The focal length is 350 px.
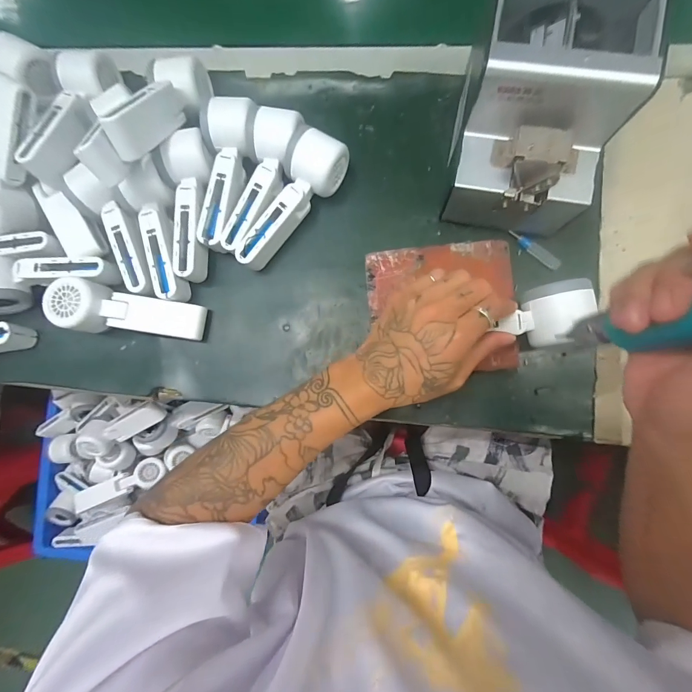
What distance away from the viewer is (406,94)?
417 mm

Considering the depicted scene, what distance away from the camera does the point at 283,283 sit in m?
0.422

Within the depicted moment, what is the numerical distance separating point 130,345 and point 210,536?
268mm

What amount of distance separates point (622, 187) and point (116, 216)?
55.9 cm

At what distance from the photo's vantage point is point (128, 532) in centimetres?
26.5

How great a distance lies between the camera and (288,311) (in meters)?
0.415

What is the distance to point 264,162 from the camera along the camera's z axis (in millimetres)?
393

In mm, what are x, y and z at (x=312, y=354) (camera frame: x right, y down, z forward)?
(-38, 9, 406)

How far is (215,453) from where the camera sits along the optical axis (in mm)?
301

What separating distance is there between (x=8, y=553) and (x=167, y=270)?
1071 mm

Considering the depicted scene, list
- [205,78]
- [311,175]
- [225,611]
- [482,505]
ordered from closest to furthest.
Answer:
[225,611], [311,175], [205,78], [482,505]

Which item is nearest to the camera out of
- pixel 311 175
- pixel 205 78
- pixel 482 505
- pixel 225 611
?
pixel 225 611

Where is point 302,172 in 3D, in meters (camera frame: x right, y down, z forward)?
(-0.047, -0.186, 0.381)

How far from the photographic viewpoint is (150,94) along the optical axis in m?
0.361

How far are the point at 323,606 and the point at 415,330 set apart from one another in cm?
21.5

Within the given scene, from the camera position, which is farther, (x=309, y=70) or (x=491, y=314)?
(x=309, y=70)

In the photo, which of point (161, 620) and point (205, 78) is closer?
point (161, 620)

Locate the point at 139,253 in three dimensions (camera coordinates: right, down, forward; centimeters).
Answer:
(-23.1, -10.3, 39.7)

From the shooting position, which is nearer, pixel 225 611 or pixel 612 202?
pixel 225 611

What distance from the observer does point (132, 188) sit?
0.386m

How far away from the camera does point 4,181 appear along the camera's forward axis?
394 millimetres

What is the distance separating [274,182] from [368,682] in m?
0.427

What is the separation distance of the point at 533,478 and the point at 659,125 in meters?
0.472
